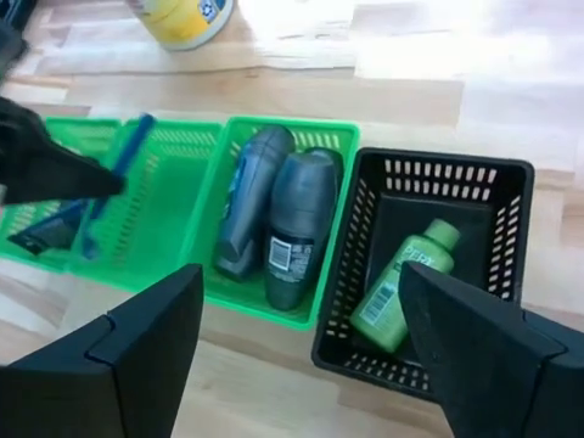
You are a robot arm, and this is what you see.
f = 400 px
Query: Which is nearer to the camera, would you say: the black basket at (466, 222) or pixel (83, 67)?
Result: black basket at (466, 222)
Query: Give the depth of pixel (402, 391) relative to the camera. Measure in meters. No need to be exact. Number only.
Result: 0.23
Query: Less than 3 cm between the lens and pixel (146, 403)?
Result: no
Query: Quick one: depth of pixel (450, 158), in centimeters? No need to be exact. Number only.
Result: 27
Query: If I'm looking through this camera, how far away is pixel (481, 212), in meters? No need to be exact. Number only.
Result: 0.30
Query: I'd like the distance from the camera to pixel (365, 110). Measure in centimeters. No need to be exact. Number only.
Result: 36
